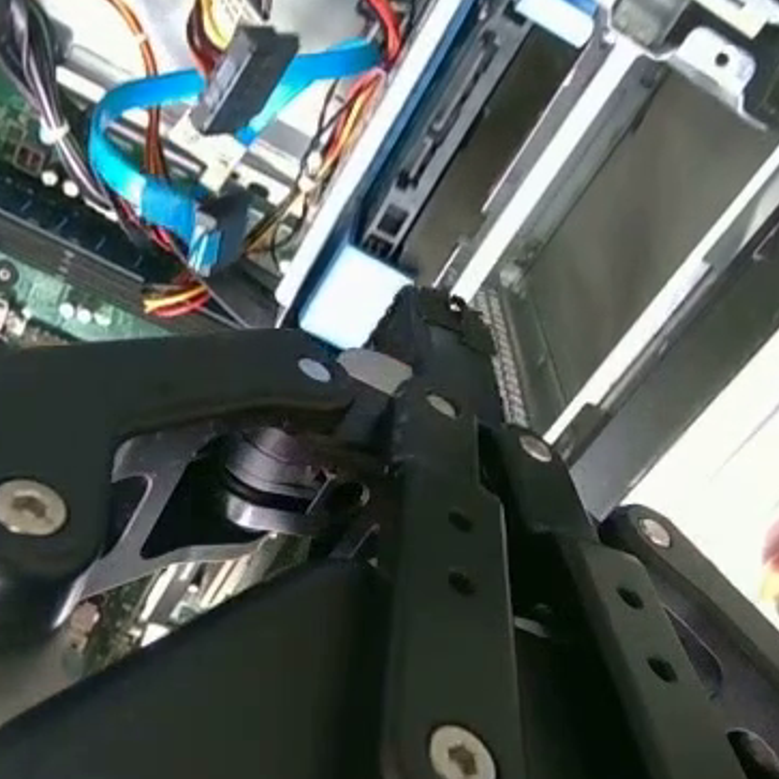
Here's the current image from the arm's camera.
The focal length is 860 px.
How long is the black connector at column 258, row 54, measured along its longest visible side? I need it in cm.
2.4 centimetres

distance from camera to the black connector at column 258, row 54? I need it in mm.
163 millimetres

